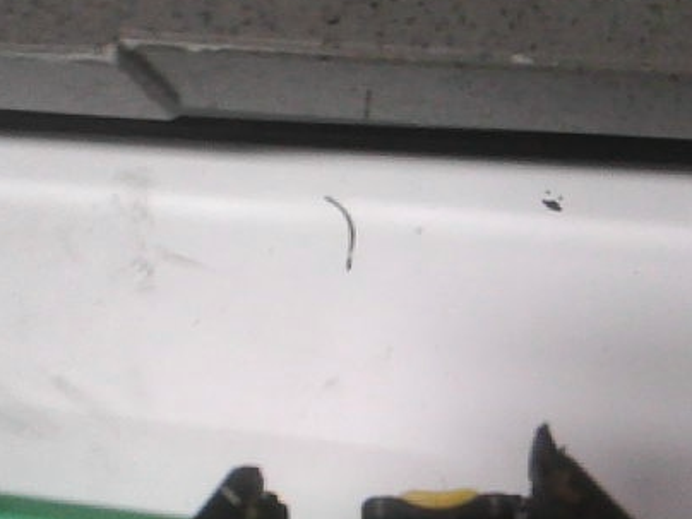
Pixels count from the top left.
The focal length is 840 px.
Prompt: What's the camera's distance to the spot at column 214, row 415 (metres)?
Response: 0.284

Prompt: Need depth of the spot at column 213, row 146 from the camera. Report lengths in metres.
Response: 0.306

Prompt: I want to know how far the spot at column 341, row 345 is from the camera. Report lengths in metres.
Response: 0.284

Prompt: Estimate depth: the spot at column 95, row 273. Report lengths in metres.
Response: 0.302

Prompt: Could you estimate how far the spot at column 89, row 483 is from the camera (metres)?
Response: 0.284

Prompt: What is the depth value of the spot at column 531, row 209 (metres)?
Response: 0.282

